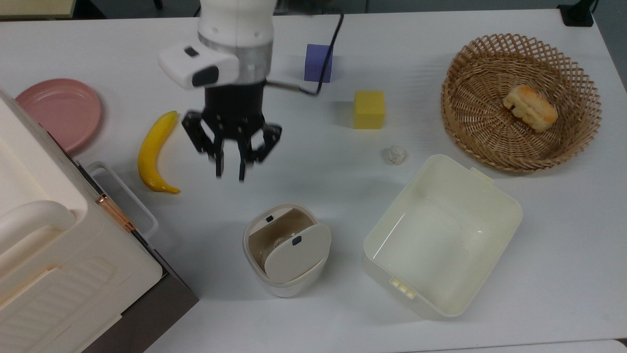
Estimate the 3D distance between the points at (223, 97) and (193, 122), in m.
0.09
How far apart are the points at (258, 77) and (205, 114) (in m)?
0.11
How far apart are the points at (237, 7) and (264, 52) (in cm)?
6.5
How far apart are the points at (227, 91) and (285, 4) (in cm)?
13.9
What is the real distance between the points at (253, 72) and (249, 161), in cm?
15.5
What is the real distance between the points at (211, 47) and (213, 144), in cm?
15.7
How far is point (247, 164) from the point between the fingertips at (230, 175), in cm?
4.2
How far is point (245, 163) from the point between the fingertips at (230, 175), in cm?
4.8
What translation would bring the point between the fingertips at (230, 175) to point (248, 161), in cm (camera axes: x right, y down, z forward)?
3.3, -2.0, -3.7
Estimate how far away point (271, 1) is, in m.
0.47
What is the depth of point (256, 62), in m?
0.50
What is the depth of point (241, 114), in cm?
54.8
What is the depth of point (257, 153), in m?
0.61
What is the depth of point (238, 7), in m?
0.45
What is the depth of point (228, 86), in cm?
52.7
